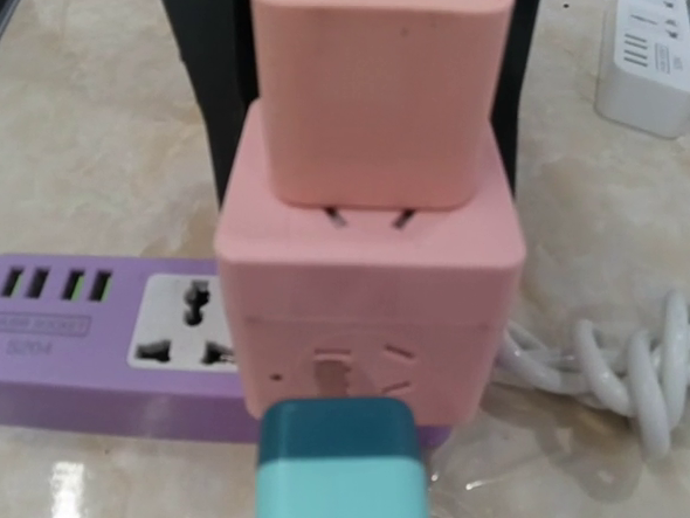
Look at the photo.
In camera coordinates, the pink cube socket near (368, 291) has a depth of 111 mm.
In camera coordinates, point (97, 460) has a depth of 171 mm.
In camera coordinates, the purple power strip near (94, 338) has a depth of 165 mm.
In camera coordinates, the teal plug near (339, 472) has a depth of 86 mm.
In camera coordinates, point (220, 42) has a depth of 136 mm.
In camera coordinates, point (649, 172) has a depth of 278 mm.
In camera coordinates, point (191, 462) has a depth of 173 mm.
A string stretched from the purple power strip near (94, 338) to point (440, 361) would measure 101 mm.
